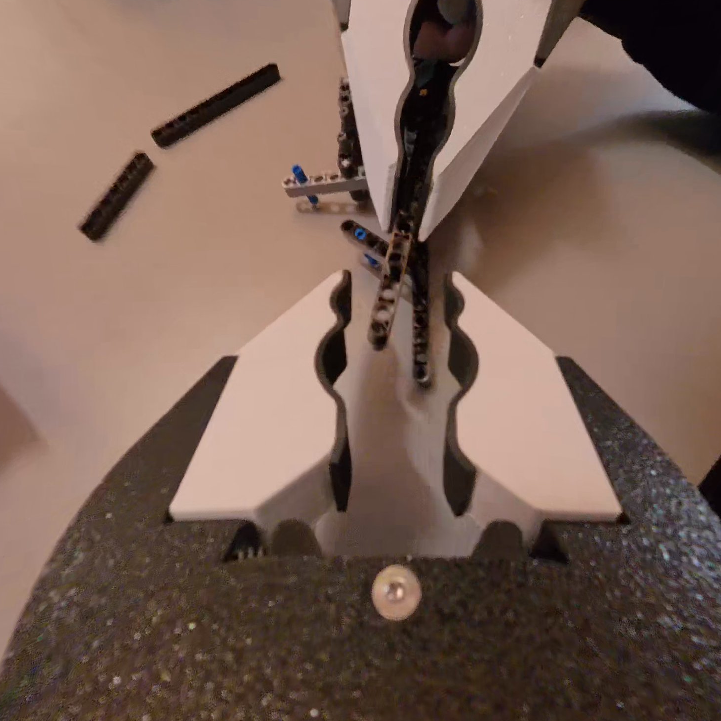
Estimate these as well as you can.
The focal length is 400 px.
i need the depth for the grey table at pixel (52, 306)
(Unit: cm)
20.0 centimetres
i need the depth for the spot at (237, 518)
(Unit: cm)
6.8 centimetres
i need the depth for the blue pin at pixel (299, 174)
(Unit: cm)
19.3 centimetres
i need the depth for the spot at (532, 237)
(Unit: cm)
19.9 centimetres
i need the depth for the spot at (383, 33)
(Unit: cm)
11.4 centimetres
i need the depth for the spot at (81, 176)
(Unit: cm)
22.2 centimetres
